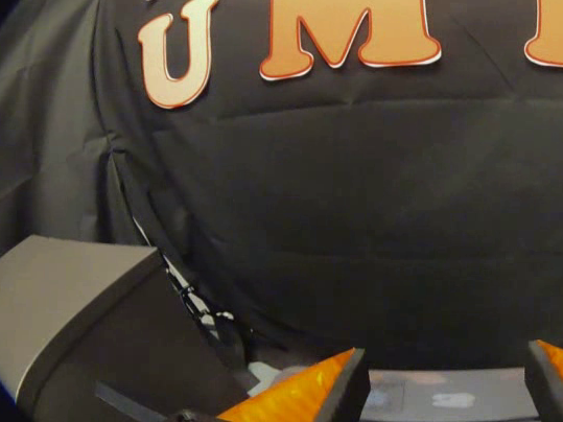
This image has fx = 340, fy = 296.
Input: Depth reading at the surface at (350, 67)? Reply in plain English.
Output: Around 24 inches.
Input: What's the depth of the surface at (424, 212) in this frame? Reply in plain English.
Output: The surface at (424, 212) sits about 26 inches away.
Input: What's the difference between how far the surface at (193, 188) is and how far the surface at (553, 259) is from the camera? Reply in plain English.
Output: It's 17 inches deeper.
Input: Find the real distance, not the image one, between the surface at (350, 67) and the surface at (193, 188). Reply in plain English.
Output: Straight line: 23 inches.
